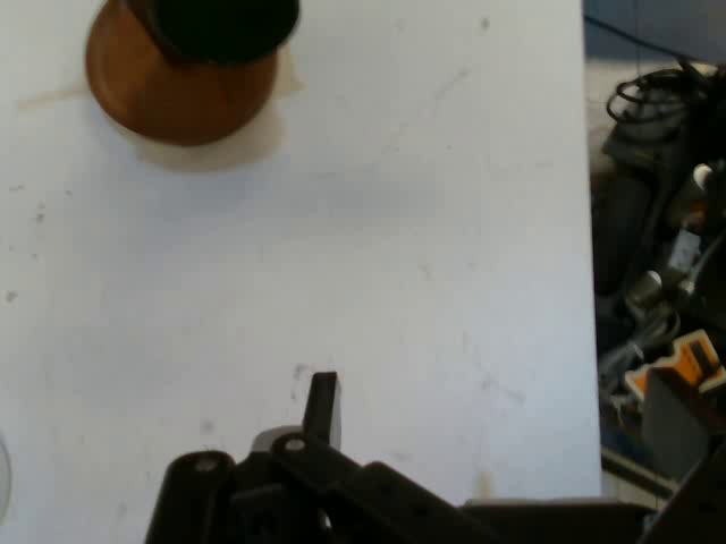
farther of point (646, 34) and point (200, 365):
Point (646, 34)
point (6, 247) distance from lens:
50.8 cm
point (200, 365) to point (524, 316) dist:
22.2 cm
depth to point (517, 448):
43.5 cm
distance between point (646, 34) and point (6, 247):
91.0 cm
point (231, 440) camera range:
45.6 cm
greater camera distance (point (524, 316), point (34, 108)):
Point (34, 108)
